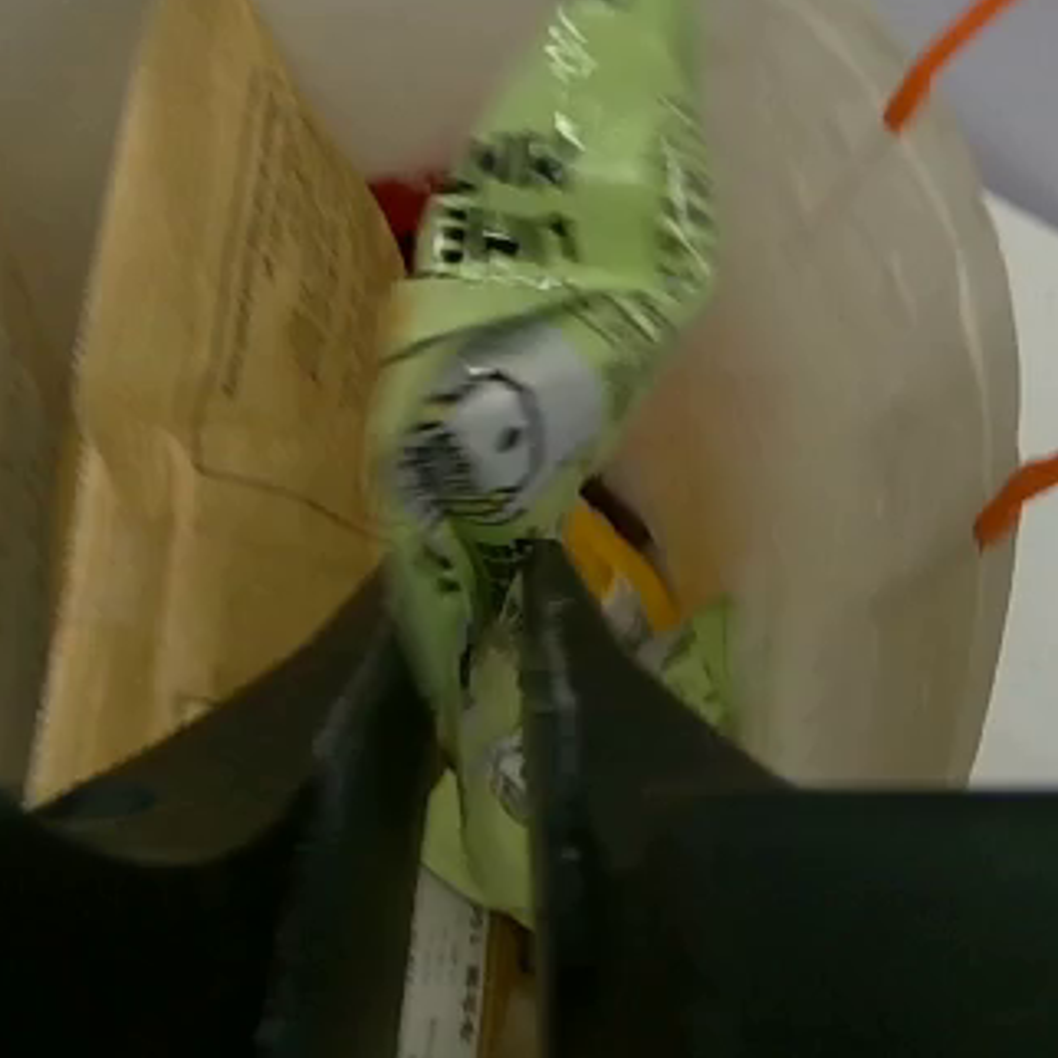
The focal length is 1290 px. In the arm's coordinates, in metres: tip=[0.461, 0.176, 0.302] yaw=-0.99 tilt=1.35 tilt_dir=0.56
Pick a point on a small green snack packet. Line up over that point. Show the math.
Small green snack packet: at (570, 241)
Going straight down, the gripper lands at: (482, 569)
Error right in the image ~ 0.006 m
Error up in the image ~ 0.019 m
Image right, in the arm's axes = (cos(yaw), sin(yaw)) = (cos(-0.99), sin(-0.99)) = (0.549, -0.836)
Image up, in the arm's axes = (-sin(yaw), cos(yaw)) = (0.836, 0.549)
Move = error right * image right + error up * image up = 0.006 * (0.549, -0.836) + 0.019 * (0.836, 0.549) = (0.019, 0.005) m
Target = tip + move = (0.461, 0.176) + (0.019, 0.005) = (0.480, 0.181) m
Distance to move = sqrt(0.019**2 + 0.005**2) = 0.01965 m
Lined up before moving (within 0.02 m)? 0.01965 < 0.02, so yes
